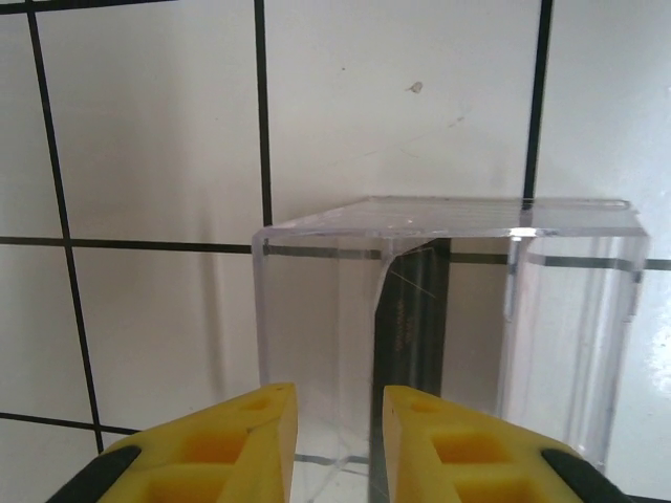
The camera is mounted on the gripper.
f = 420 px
How far is the tray at <571, 314> in front of your fingers, counting only the direction they point? Round it.
Answer:
around 6 centimetres
Where does the tray at <571, 314> sit, left or right, with respect to the gripper?
Answer:
right
